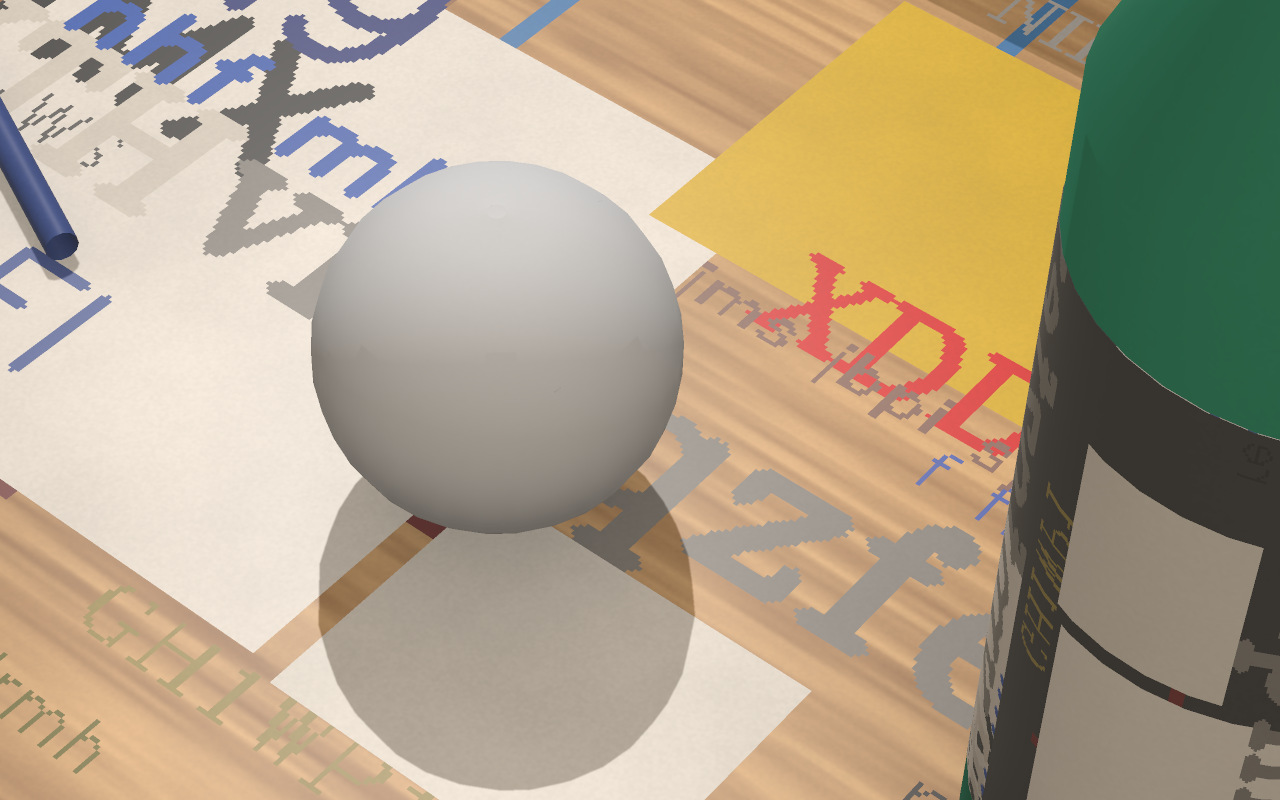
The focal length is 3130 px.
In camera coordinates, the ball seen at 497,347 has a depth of 412 mm.
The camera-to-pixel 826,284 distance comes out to 486 mm.
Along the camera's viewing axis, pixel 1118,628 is 347 mm out.
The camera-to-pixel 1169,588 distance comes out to 337 mm.
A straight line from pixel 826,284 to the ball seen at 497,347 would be 89 mm long.
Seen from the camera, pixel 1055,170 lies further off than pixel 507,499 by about 83 mm.
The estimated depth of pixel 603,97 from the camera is 515 mm.
